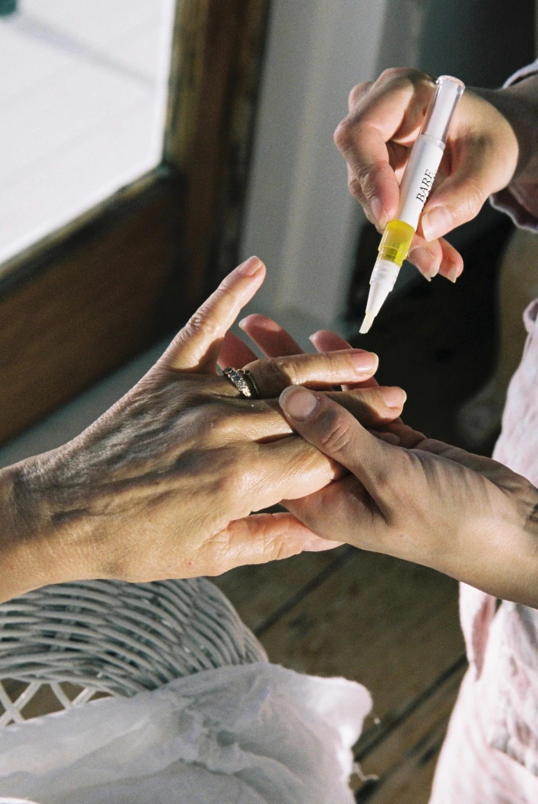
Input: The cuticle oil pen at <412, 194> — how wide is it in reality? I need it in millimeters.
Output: 13 millimeters
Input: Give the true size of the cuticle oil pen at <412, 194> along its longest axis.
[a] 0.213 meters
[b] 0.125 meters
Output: [b] 0.125 meters
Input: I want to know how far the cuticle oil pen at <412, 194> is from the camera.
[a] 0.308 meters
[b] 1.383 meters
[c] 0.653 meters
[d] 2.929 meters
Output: [c] 0.653 meters
